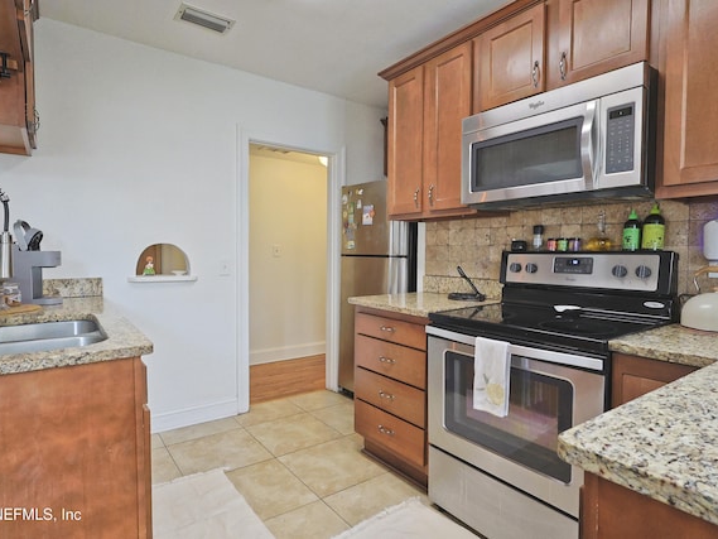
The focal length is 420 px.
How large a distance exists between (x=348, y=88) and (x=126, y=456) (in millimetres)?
2892

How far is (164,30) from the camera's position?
7.88ft

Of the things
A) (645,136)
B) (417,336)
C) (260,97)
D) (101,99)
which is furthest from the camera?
(260,97)

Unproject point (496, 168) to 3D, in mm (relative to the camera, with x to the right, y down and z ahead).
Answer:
(651, -480, 2032)

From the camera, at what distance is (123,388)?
121 cm

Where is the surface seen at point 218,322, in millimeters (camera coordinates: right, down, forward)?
(-984, 371, 2935)

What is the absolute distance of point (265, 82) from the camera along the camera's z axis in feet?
10.0

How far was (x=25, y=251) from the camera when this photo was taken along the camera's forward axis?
2.03 metres

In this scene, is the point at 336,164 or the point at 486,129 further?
the point at 336,164

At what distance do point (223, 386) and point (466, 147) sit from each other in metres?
2.23

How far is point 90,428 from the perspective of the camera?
1.17 metres

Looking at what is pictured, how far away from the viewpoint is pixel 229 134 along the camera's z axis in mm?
2917

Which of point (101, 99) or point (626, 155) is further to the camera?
point (101, 99)

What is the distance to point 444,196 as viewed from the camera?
2.34 meters

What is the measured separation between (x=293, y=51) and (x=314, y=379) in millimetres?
2685

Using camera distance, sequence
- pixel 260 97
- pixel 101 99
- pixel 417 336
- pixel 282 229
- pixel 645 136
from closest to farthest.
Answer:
pixel 645 136, pixel 417 336, pixel 101 99, pixel 260 97, pixel 282 229

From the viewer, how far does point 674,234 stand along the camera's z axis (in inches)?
69.2

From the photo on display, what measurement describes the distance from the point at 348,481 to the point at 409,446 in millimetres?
372

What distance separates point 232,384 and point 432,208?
185 cm

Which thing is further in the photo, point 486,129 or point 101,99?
point 101,99

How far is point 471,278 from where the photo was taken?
2566mm

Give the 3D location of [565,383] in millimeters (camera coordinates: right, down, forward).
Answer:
(697, 383, 1452)

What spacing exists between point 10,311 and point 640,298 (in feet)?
8.46
